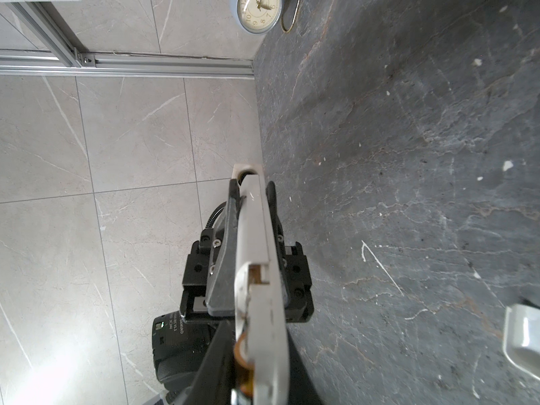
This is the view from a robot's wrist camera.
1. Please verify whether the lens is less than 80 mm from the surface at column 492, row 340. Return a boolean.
false
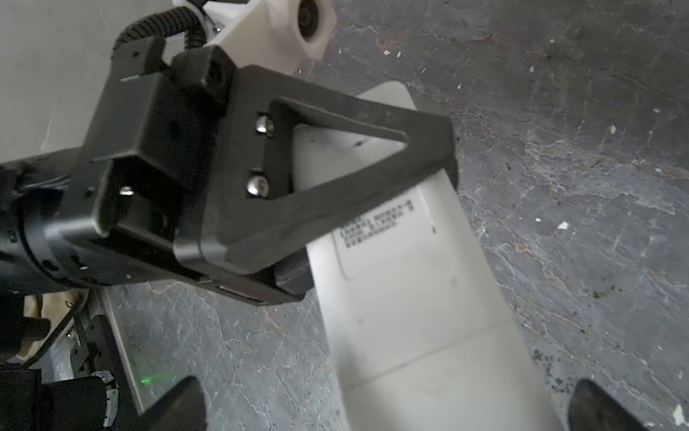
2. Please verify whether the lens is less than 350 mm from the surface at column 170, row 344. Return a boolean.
false
